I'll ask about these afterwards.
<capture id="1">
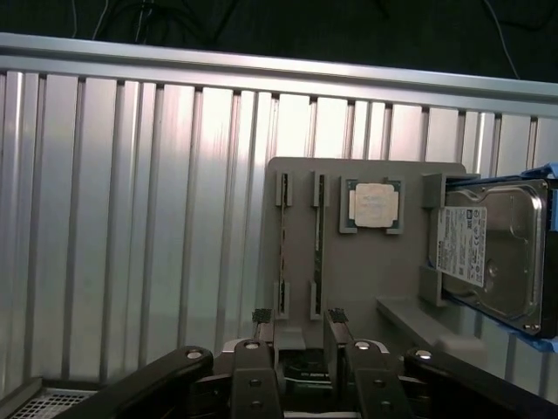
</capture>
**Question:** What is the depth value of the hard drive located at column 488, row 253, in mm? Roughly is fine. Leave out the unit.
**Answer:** 255

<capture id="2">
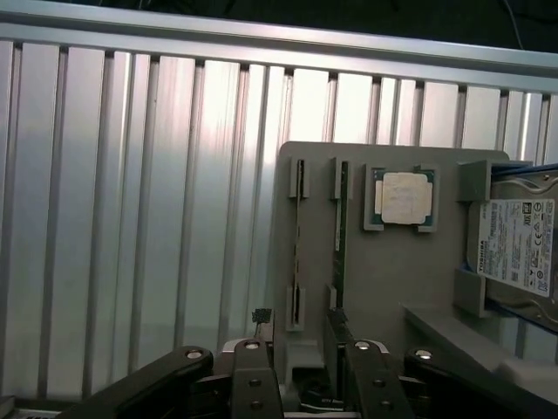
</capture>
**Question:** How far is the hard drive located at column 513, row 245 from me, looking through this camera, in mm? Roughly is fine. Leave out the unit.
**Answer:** 241

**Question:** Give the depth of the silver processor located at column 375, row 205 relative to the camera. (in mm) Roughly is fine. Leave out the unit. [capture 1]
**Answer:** 340

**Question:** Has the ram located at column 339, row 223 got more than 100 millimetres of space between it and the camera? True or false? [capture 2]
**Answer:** True.

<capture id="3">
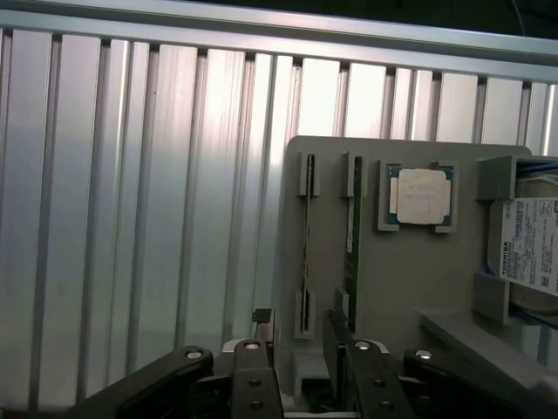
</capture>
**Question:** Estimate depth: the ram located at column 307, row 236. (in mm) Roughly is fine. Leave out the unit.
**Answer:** 277

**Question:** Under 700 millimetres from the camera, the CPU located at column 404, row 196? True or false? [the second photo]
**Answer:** True.

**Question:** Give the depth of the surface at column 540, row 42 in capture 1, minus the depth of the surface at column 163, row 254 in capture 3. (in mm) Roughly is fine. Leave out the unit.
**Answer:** 953

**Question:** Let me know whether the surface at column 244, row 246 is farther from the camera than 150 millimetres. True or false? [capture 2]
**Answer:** True.

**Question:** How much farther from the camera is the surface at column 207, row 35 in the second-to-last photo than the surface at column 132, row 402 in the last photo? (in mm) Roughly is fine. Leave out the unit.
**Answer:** 227

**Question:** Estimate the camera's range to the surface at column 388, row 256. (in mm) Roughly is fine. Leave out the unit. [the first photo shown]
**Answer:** 354

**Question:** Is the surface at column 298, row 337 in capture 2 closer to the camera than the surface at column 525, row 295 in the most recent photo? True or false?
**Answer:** False.

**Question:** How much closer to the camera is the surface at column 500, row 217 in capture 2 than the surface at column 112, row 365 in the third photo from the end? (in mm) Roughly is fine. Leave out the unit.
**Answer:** 99

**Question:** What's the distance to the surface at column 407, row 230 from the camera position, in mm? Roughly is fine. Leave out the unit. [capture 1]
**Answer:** 354

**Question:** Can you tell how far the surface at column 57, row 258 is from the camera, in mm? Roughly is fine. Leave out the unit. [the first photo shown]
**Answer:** 351

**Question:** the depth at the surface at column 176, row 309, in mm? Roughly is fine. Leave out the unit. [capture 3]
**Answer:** 286

